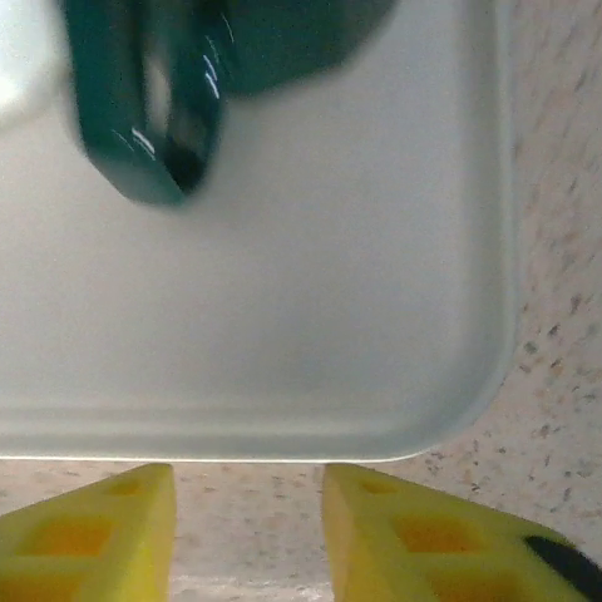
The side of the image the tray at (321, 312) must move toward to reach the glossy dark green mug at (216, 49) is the left.
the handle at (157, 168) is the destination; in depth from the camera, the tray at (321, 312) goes closer
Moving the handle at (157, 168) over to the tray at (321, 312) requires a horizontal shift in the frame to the right.
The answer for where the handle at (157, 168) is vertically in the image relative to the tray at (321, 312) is up.
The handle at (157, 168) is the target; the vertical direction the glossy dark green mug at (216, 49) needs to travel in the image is down.
